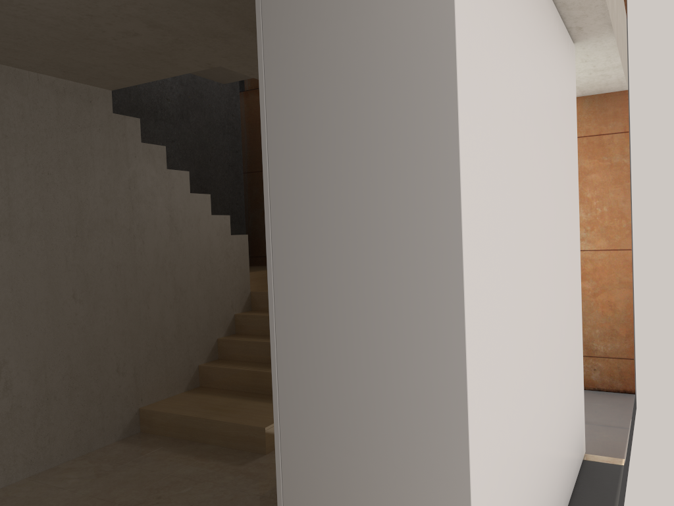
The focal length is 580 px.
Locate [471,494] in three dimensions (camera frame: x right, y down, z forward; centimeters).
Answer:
(34, 61, 148)

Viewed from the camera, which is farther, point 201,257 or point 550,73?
point 201,257

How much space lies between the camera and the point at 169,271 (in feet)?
15.2

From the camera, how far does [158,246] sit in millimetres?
4539

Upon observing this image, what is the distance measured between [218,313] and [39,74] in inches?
92.7

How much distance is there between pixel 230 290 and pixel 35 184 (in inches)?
79.6

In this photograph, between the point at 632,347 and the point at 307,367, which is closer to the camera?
the point at 307,367

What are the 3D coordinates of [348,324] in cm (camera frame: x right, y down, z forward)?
(3, 20, 162)

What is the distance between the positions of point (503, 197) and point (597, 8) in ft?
5.70

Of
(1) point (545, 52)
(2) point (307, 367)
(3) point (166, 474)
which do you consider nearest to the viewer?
(2) point (307, 367)

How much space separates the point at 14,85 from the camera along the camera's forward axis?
354 cm

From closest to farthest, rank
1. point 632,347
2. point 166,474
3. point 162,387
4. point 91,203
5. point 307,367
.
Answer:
point 307,367
point 166,474
point 91,203
point 162,387
point 632,347

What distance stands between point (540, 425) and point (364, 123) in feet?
4.82

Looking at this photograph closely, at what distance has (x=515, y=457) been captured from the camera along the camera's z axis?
6.29 feet

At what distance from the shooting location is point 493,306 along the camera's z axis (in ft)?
5.60

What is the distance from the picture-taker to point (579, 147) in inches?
197

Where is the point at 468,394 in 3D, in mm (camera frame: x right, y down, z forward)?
(330, 357, 1468)

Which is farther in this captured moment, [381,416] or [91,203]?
[91,203]

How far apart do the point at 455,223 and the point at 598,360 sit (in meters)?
4.17

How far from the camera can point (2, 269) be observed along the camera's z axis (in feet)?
11.3

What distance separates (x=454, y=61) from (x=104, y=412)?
361 cm

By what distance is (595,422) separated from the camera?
4.24 m

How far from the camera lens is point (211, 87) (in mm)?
6306
